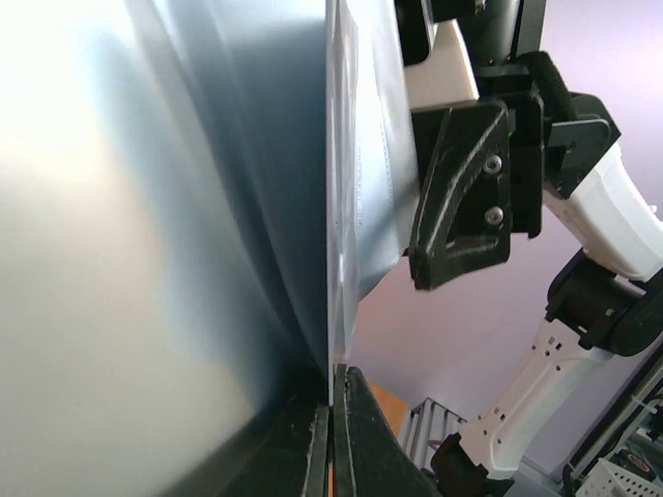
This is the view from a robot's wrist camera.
1. Any idea how far the spot at [607, 294] is from the spot at [29, 82], in centimeters? Round it. Return JSON.
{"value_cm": 48}
2. Say the depth of the spot at [588, 208]. Measure in centimeters. Round it. Return JSON.
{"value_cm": 31}
3. How far from the camera would you say the spot at [384, 372] is, in centimeters? Round it. Return JSON.
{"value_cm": 85}
4. How far from the camera would you say the spot at [532, 114] is, in centimeters? Round it. Return JSON.
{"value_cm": 17}
5. Tell me by how much the spot at [525, 201] is farther from the camera than the spot at [29, 82]. Measure in centimeters. Round it. Return JSON.
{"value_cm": 13}
6. Compute the depth of the spot at [607, 294] in camera coordinates. Measure in centimeters. Round it. Return JSON.
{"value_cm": 41}
7. Estimate the camera's range to the spot at [443, 78]. Measure in centimeters. Round it. Return JSON.
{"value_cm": 17}
